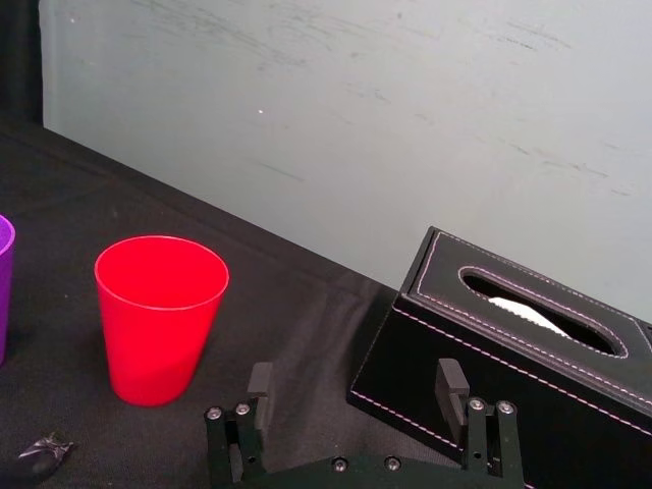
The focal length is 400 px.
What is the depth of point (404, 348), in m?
0.238
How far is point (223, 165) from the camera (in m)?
0.754
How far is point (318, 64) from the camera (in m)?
0.634
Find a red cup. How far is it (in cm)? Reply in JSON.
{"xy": [161, 317], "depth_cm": 18.1}
